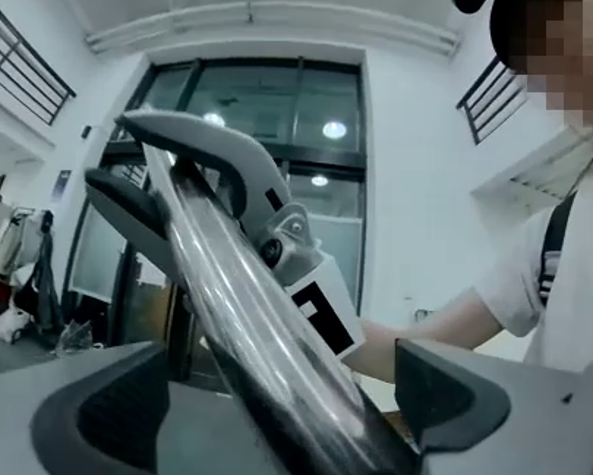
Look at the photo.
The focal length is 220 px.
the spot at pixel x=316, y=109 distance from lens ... 2.84 m
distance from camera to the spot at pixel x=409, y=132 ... 2.24 m
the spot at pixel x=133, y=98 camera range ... 2.74 m
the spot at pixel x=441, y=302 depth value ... 1.87 m
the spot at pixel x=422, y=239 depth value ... 1.99 m
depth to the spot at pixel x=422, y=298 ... 1.88 m
